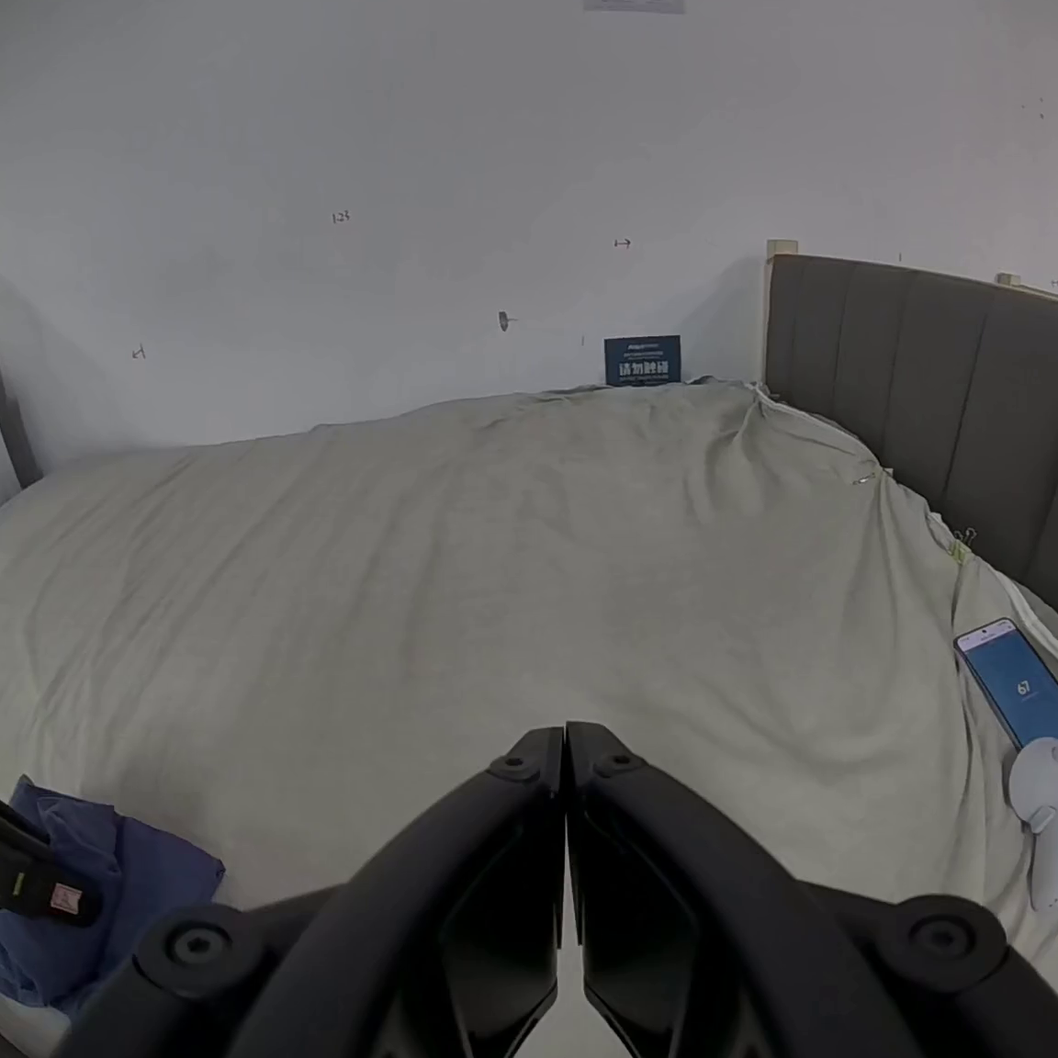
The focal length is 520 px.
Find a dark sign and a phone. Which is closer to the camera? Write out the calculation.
Dark sign: at (643, 356), depth ≈ 116.6 cm
Phone: at (1017, 685), depth ≈ 31.5 cm
Compare the depths: 31.5 < 116.6
Answer: phone
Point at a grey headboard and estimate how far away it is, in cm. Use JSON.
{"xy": [998, 400], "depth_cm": 43.3}
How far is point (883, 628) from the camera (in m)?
0.413
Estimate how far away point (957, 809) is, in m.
0.254
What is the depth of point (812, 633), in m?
0.427
